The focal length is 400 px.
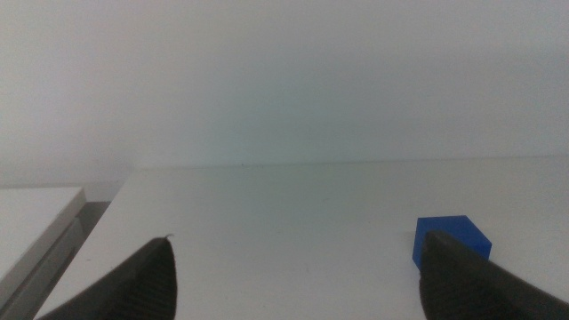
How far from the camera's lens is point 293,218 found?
50.5 cm

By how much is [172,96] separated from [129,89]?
0.06m

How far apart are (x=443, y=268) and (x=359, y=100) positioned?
53.2 cm

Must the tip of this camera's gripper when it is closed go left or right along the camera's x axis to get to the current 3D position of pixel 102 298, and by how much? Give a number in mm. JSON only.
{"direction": "left", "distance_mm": 42}

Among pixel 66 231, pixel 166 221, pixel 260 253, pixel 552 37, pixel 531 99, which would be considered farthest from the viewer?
pixel 531 99

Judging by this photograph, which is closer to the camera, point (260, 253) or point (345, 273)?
point (345, 273)

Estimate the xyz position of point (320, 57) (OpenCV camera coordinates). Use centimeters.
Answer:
(4.6, -15.2, 58.5)

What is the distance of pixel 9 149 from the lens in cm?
62.8

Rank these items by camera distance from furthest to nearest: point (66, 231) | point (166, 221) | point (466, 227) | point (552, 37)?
point (552, 37), point (66, 231), point (166, 221), point (466, 227)

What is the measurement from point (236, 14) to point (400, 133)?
307 millimetres

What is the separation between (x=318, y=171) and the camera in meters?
0.63

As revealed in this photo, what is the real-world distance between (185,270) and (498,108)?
51.9cm

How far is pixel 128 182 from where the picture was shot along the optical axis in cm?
60.6

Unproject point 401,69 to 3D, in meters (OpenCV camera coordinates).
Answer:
(0.166, -0.137, 0.597)

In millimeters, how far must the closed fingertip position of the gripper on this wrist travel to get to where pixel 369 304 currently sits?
279

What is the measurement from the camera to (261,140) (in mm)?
636

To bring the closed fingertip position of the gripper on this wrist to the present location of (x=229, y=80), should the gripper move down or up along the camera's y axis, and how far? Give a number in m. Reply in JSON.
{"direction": "up", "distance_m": 0.149}

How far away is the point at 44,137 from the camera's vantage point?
0.62m

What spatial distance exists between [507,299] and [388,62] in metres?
0.55

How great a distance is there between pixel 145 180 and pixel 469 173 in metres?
0.49

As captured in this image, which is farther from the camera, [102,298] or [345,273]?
[345,273]

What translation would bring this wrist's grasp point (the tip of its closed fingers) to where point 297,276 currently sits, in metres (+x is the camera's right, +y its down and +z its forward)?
(0.005, 0.087, 0.286)

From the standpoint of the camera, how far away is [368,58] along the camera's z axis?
587 millimetres

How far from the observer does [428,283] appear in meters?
0.11

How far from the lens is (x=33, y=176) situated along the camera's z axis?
650mm

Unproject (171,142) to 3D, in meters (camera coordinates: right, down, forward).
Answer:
(-0.185, -0.031, 0.634)

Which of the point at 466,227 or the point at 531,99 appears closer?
the point at 466,227
